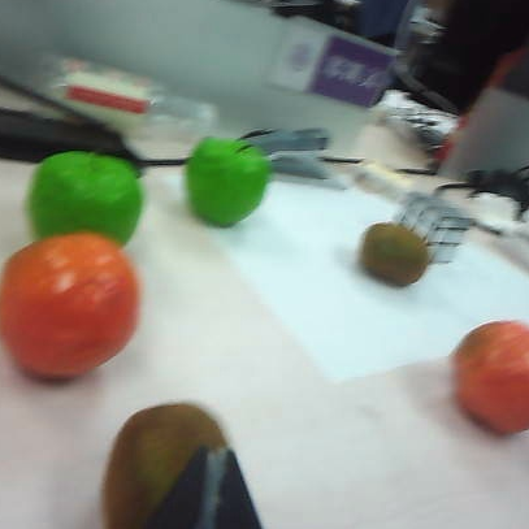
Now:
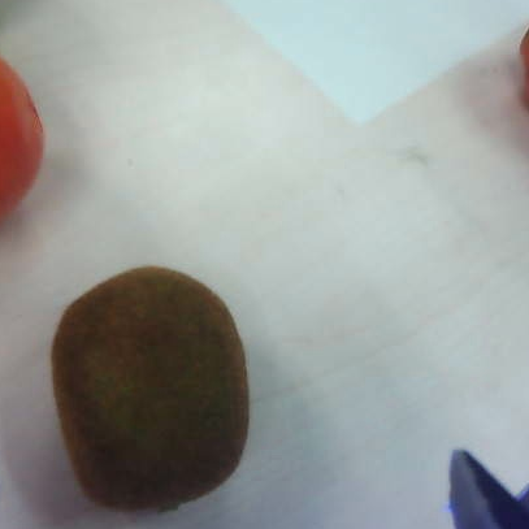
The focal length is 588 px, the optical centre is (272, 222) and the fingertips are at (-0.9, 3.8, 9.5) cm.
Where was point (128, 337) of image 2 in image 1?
[174, 424]
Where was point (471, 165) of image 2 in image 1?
[409, 429]
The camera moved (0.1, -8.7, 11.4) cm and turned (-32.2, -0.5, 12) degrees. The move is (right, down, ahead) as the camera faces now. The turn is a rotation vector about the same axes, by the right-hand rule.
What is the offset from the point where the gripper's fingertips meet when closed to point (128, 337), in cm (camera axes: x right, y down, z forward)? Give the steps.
Same point in image 1: (174, 424)
Lens distortion: small
With the camera's turn undone = (174, 424) rotated by (32.2, 0.5, -12) degrees = (191, 101)
Parallax in y = 101 - 337 = -236 px
Pixels from centre = 101 - 222 = -121 px
Depth = (focal length × move down - pixels from centre × move ahead) / parallax = (588 × (-8.7) - (-121) × 11.4) / (-236) = (-5115.6 - (-1379.4)) / (-236) = -3736.2 / (-236) = 15.8 cm
Right of the camera = (x - centre x) × depth / focal length = (128 - 272) × 15.8 / 588 = -3.9 cm
Down from the camera = (y - centre y) × depth / focal length = (337 - 222) × 15.8 / 588 = 3.1 cm
From the fingertips = (right, down, depth) - fingertips = (-3.9, 3.1, 15.8) - (-0.9, 3.8, 9.5) = (-3.0, -0.7, 6.3) cm
If I closed now, would that point be between the fingertips? no
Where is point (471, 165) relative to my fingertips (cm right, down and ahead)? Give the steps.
Same point in image 1: (409, 429)
Lens distortion: small
With the camera's turn undone = (409, 429) rotated by (32.2, 0.5, -12) degrees = (416, 58)
Parallax in y = 58 - 165 = -107 px
Pixels from centre = 58 - 222 = -164 px
Depth = (focal length × move down - pixels from centre × move ahead) / parallax = (588 × (-8.7) - (-164) × 11.4) / (-107) = (-5115.6 - (-1869.6)) / (-107) = -3246 / (-107) = 30.3 cm
Right of the camera = (x - centre x) × depth / focal length = (471 - 272) × 30.3 / 588 = 10.3 cm
Down from the camera = (y - centre y) × depth / focal length = (165 - 222) × 30.3 / 588 = -2.9 cm
From the fingertips = (right, down, depth) - fingertips = (10.3, -2.9, 30.3) - (-0.9, 3.8, 9.5) = (11.2, -6.7, 20.8) cm
If I closed now, would that point be between the fingertips? no
